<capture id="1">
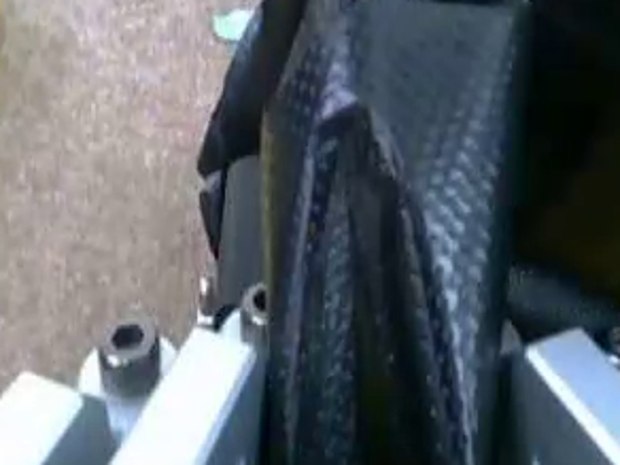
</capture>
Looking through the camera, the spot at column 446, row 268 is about 0.082m away.
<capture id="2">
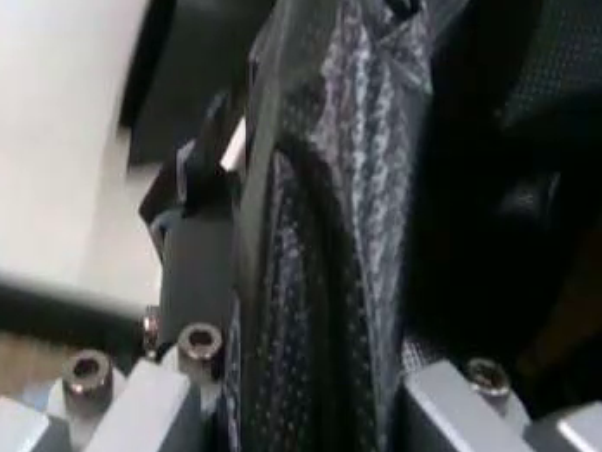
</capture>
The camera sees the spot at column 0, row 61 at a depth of 0.369m.
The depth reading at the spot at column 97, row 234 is 0.477m.
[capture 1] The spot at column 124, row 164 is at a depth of 0.440m.
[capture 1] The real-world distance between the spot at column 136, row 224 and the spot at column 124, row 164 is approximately 0.034m.
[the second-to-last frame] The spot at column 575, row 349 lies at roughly 0.088m from the camera.
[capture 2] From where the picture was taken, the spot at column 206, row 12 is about 0.363m away.
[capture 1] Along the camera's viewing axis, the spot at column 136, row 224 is 0.428m out.
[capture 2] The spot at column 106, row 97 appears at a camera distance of 0.415m.
